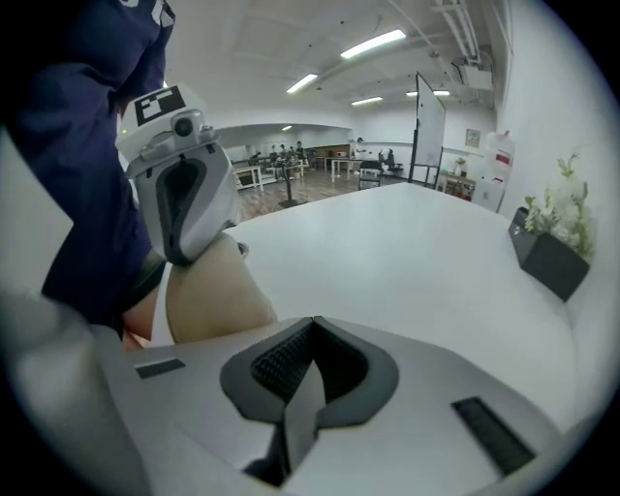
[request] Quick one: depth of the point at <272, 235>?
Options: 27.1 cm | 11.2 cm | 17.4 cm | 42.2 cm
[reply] 27.1 cm
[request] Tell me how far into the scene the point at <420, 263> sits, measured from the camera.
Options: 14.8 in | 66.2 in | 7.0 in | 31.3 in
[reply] 7.0 in
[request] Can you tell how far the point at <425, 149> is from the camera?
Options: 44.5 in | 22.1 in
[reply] 44.5 in
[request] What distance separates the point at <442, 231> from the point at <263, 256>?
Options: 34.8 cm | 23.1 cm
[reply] 34.8 cm
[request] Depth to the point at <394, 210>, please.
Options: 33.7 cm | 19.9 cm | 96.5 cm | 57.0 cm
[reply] 33.7 cm
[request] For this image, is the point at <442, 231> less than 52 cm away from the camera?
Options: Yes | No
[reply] Yes
